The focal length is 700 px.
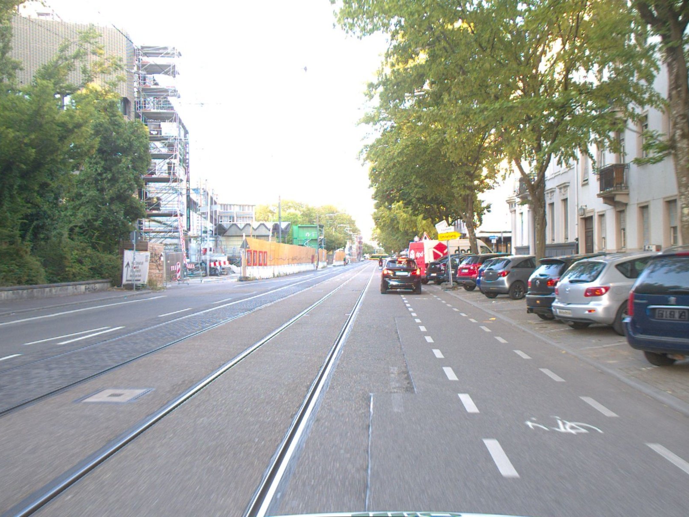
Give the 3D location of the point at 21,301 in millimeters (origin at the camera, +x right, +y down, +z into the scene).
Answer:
(-12683, 1608, 27821)

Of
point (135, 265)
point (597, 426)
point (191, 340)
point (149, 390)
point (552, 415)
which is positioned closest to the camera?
point (597, 426)

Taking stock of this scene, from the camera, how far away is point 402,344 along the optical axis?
41.5 feet

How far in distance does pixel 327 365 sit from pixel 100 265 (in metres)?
28.7

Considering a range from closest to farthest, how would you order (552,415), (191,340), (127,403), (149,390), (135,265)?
(552,415) → (127,403) → (149,390) → (191,340) → (135,265)

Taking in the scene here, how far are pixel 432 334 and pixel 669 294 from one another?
6.07 m

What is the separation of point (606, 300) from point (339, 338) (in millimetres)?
5018

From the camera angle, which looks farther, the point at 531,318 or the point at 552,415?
the point at 531,318

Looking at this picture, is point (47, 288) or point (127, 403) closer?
point (127, 403)

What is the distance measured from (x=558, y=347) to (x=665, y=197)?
540 inches

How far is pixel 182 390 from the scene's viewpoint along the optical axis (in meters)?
8.31

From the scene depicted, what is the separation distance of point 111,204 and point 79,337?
2403 centimetres

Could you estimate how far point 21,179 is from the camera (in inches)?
998

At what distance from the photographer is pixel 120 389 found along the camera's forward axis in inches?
325

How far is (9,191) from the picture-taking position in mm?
24790

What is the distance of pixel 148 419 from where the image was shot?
6897 millimetres

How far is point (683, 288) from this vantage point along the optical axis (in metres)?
8.33

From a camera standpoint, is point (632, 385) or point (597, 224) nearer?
point (632, 385)

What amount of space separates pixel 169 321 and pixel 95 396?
9.82 meters

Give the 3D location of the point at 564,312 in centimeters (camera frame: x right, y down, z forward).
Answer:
(424, 99, 1324)

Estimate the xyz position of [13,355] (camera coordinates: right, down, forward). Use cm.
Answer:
(-553, 154, 1184)

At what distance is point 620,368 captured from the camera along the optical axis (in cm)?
932

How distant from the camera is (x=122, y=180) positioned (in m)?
36.6
